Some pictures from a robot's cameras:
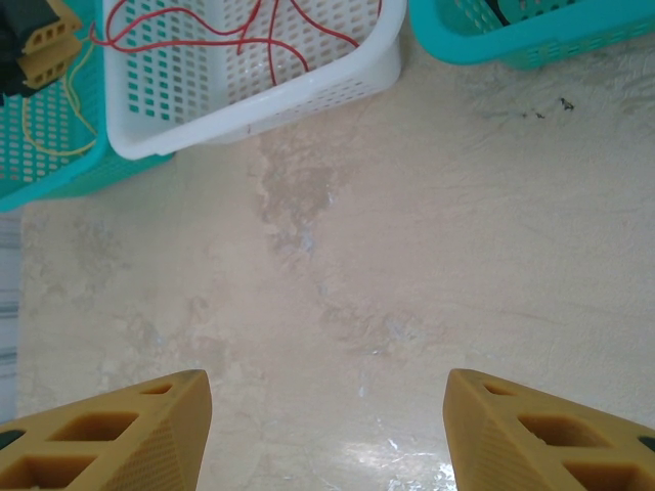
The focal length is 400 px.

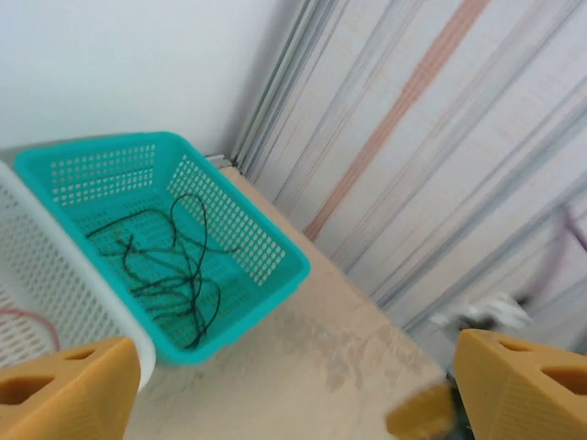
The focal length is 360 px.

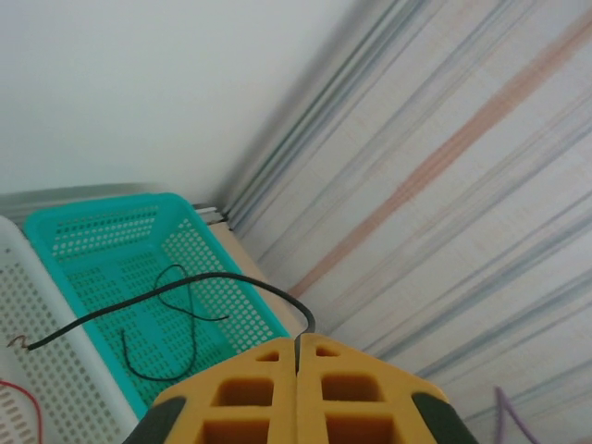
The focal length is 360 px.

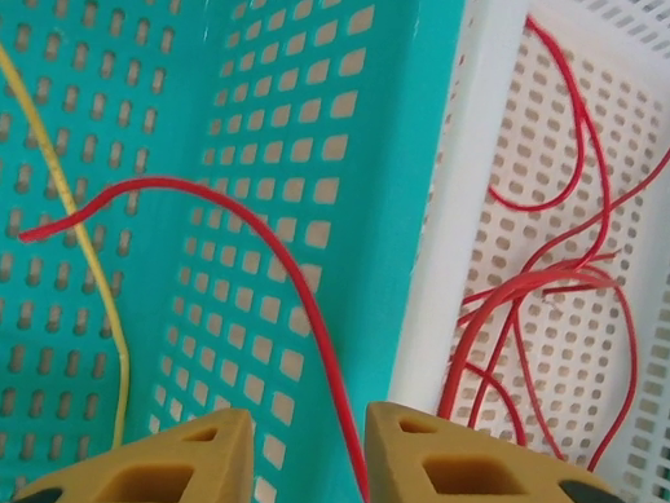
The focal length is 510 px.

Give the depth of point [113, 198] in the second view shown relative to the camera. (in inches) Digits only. 23.1
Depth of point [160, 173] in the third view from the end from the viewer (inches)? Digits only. 25.1
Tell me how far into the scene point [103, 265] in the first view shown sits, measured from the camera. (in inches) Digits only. 20.1
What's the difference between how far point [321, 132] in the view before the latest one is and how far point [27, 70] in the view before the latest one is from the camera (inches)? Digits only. 14.7
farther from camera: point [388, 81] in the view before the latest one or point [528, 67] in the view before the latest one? point [388, 81] in the view before the latest one
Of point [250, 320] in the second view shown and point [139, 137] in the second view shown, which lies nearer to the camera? point [250, 320] in the second view shown
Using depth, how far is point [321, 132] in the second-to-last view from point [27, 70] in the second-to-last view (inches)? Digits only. 20.2
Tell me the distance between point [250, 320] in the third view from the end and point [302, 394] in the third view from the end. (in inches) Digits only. 6.4
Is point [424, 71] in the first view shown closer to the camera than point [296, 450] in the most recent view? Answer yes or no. No
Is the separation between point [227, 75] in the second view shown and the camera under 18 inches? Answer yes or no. No
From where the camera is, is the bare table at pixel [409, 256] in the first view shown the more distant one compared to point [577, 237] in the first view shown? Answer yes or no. Yes
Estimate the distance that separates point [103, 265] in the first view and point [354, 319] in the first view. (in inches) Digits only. 14.1
